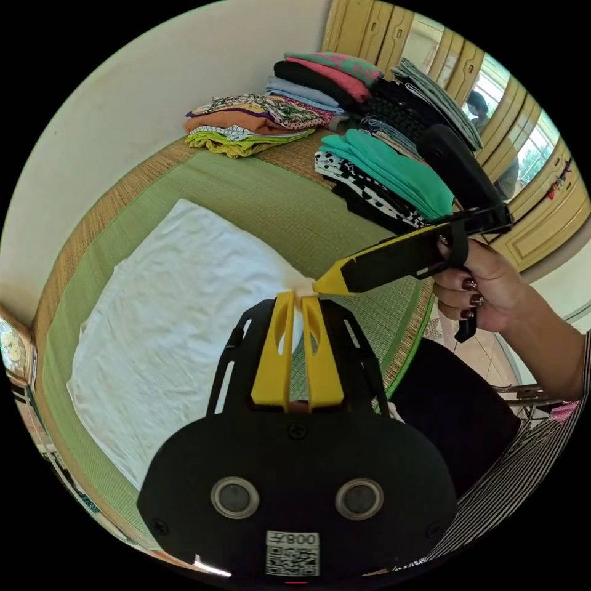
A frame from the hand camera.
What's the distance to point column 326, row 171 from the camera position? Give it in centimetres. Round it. Maybe 35 cm.
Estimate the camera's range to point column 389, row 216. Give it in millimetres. 325 mm.
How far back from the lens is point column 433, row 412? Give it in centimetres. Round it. That's 18 cm.
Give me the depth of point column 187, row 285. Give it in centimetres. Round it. That's 25 cm.
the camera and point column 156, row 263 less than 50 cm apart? Yes.
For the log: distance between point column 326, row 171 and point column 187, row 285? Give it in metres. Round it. 0.39 m
